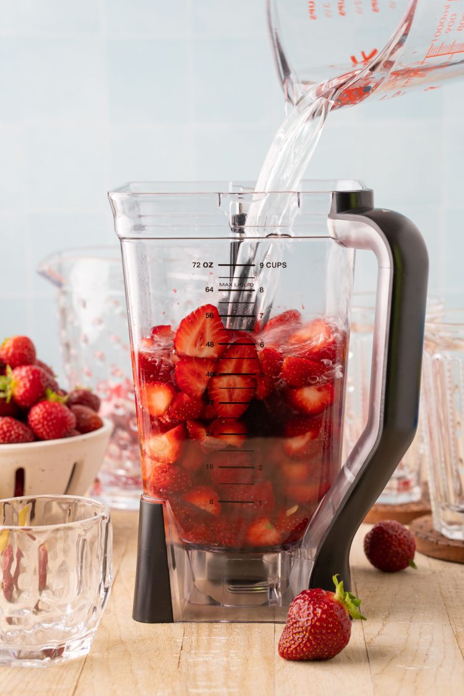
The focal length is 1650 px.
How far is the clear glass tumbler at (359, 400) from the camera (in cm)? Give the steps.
Endpoints: (428, 296), (410, 502)
True size ≈ 14.7 cm
Apparent size = sqrt((428 - 410)^2 + (502 - 296)^2) = 207 px
Depth = focal length * true size / apparent size = 1650 * 14.7 / 207 = 117.2 cm
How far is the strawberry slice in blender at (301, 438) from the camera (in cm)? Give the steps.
Endpoints: (300, 416), (300, 456)
True size ≈ 2.3 cm
Apparent size = 456 - 416 = 40 px
Depth = focal length * true size / apparent size = 1650 * 2.3 / 40 = 94.9 cm
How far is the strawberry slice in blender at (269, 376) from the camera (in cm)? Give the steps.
Endpoints: (269, 347), (266, 398)
True size ≈ 2.9 cm
Apparent size = sqrt((269 - 266)^2 + (398 - 347)^2) = 51 px
Depth = focal length * true size / apparent size = 1650 * 2.9 / 51 = 93.8 cm
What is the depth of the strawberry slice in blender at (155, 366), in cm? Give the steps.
Endpoints: (138, 366), (173, 366)
True size ≈ 2.0 cm
Apparent size = 173 - 138 = 35 px
Depth = focal length * true size / apparent size = 1650 * 2.0 / 35 = 94.3 cm
